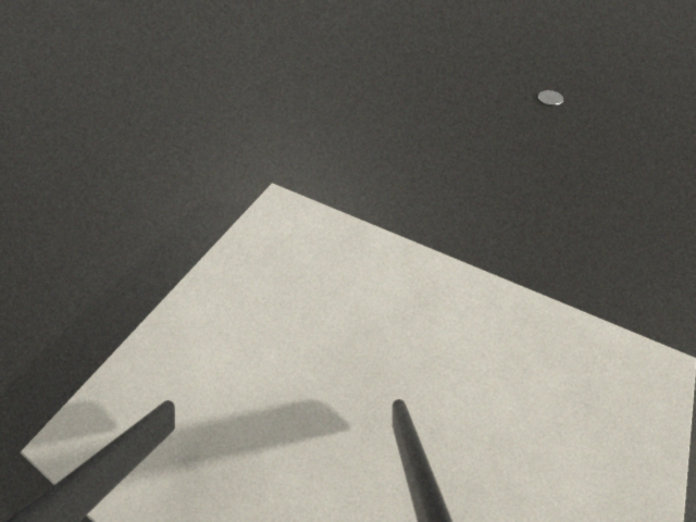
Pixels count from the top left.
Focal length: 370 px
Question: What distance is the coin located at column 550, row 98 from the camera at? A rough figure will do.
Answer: 28 centimetres.

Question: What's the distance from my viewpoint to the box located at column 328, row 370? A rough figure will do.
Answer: 15 centimetres.

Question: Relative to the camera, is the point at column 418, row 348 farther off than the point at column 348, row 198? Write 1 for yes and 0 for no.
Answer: 0

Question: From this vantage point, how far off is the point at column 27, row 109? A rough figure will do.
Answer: 31 centimetres.

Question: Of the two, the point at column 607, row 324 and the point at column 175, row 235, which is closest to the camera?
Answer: The point at column 607, row 324.

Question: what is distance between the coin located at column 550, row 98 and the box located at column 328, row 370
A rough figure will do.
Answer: 27 centimetres.

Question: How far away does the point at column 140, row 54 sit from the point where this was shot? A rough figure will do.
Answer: 35 centimetres.

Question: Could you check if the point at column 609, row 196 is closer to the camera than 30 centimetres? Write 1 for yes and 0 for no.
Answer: 1

